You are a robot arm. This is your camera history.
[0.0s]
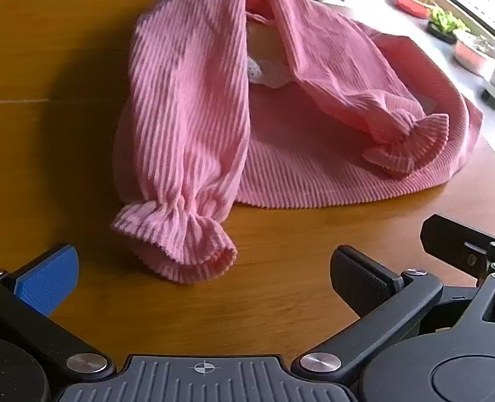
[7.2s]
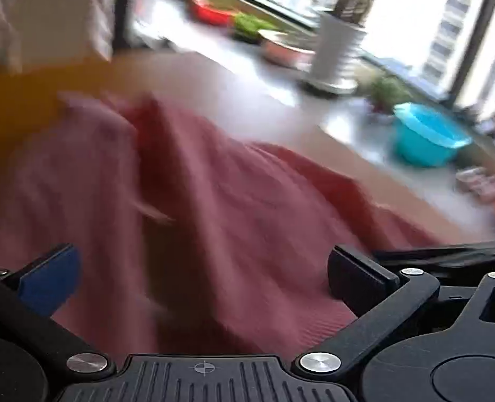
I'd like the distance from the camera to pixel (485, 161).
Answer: roughly 1.659 m
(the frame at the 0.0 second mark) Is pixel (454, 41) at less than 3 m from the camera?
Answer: yes
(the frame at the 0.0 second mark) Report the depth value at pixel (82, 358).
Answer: roughly 0.065 m
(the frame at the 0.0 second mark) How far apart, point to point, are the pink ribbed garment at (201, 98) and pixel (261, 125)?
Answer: roughly 0.057 m
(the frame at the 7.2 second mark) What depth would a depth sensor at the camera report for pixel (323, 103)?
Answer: roughly 1.918 m
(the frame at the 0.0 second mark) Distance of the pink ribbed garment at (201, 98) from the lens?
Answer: roughly 0.249 m
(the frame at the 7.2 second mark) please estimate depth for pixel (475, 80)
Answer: roughly 1.779 m
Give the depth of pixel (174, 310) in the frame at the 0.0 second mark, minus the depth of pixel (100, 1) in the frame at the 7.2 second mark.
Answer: -0.654 m
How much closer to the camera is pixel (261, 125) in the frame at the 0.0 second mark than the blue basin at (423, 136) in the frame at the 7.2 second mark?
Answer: 1.329 m
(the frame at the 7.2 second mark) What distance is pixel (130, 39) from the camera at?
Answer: roughly 1.766 m
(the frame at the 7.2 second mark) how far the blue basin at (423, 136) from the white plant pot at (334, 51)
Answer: roughly 0.610 m
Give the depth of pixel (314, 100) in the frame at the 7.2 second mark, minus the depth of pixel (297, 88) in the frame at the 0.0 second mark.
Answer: 1.588 m
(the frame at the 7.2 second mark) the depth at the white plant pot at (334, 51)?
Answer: roughly 1.829 m
